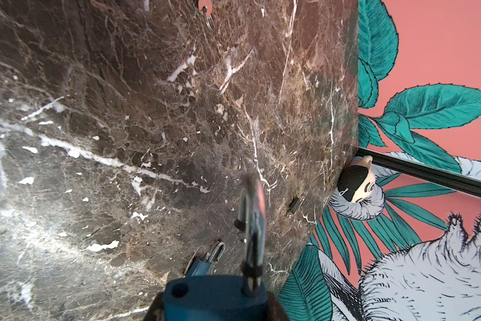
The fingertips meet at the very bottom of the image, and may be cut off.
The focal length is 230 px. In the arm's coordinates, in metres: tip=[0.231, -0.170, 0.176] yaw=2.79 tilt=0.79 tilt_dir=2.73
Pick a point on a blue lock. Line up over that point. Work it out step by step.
Blue lock: pixel (209, 316)
Spot straight below the gripper: (77, 167)
Offset right in the image ≈ -0.010 m (measured in the arm's xy plane; from this camera angle, the point appears right of the landing spot)
Offset up in the image ≈ 0.012 m (measured in the arm's xy plane; from this camera angle, the point appears below the landing spot)
Image right, in the arm's axes = (cos(yaw), sin(yaw)) = (cos(2.79), sin(2.79)) = (-0.939, 0.344)
Image up, in the arm's axes = (-sin(yaw), cos(yaw)) = (-0.344, -0.939)
Move = offset right * image right + offset up * image up = -0.010 * (-0.939, 0.344) + 0.012 * (-0.344, -0.939) = (0.005, -0.015) m
Target = tip + move = (0.231, -0.170) + (0.005, -0.015) = (0.236, -0.185) m
Distance to move = sqrt(0.005^2 + (-0.015)^2) = 0.016 m
Lined up before the move (within 0.02 m)? 0.016 < 0.02, so yes
